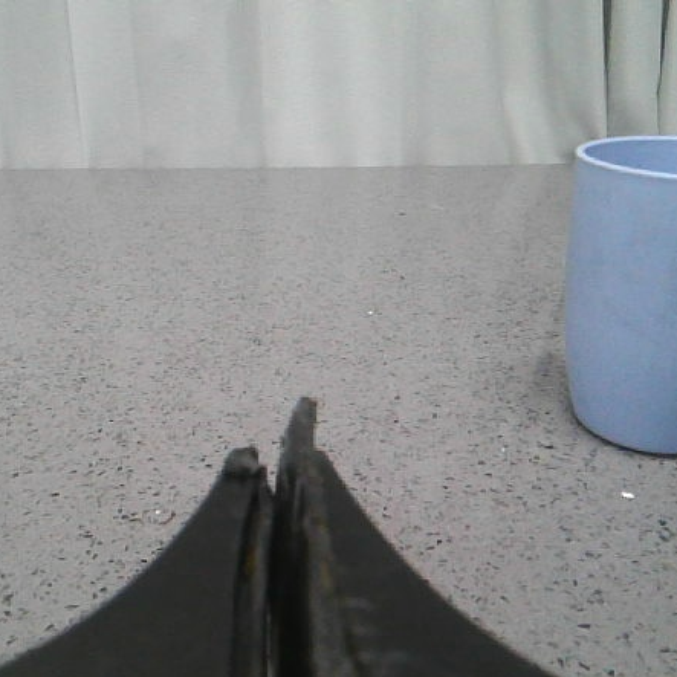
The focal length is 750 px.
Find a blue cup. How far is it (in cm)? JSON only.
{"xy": [665, 292], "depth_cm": 24.7}
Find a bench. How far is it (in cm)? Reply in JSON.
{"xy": [103, 338], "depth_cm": 38.5}
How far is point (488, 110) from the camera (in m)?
0.749
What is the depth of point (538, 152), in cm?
76.5
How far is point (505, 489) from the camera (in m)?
0.262
